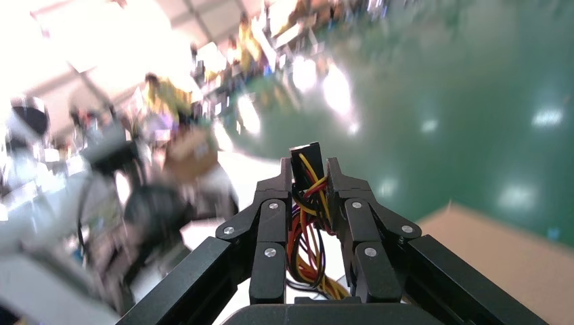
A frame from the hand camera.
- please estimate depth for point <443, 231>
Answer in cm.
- 48.3 centimeters
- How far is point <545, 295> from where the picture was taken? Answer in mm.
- 342 millimeters
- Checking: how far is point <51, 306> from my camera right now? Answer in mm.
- 1550 millimeters
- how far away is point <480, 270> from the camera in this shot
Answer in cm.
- 39.4 centimeters
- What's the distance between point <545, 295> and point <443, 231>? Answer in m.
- 0.155 meters
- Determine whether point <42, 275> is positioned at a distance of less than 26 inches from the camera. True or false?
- false
